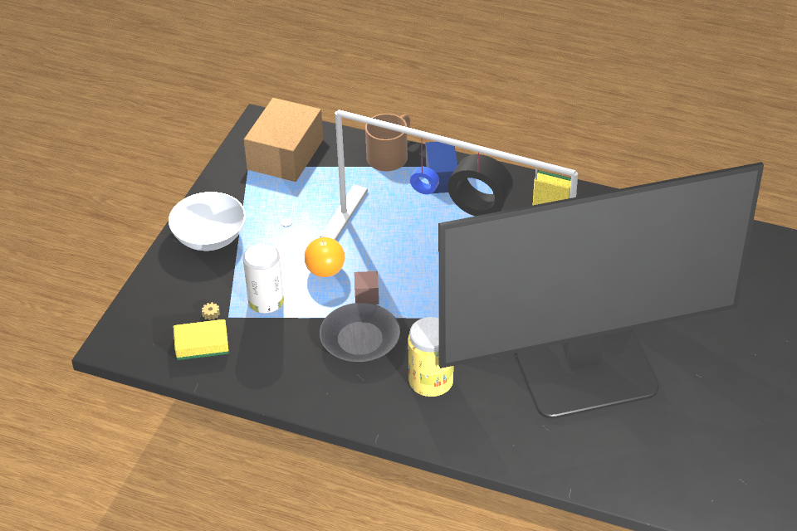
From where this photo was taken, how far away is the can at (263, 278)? Approx. 286cm
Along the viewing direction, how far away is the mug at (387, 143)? Approx. 316cm
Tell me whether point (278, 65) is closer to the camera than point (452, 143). No
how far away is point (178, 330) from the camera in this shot Approx. 287cm
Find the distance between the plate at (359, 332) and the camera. Approx. 289cm
